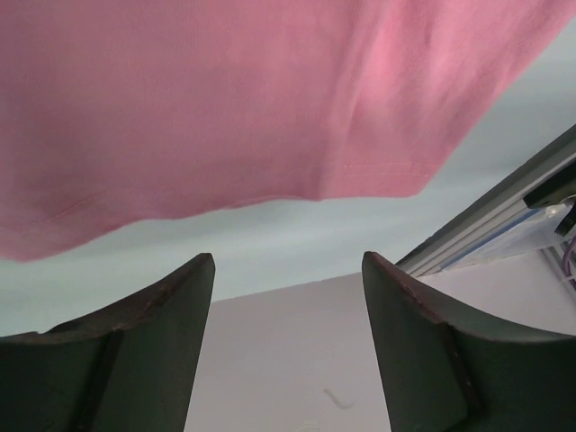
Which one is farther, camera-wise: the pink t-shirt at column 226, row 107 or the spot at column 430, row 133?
The spot at column 430, row 133, it's more distant.
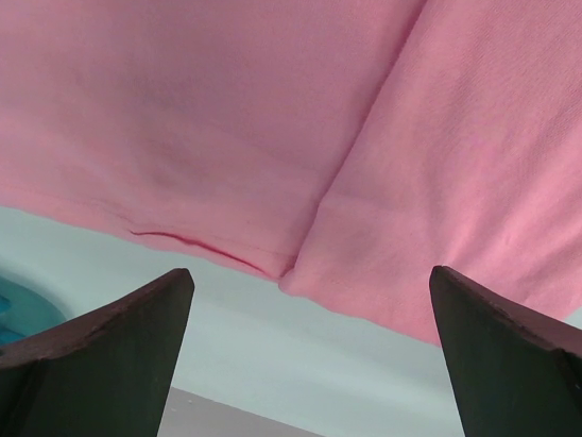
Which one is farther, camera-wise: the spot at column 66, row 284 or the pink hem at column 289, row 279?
The spot at column 66, row 284, it's more distant.
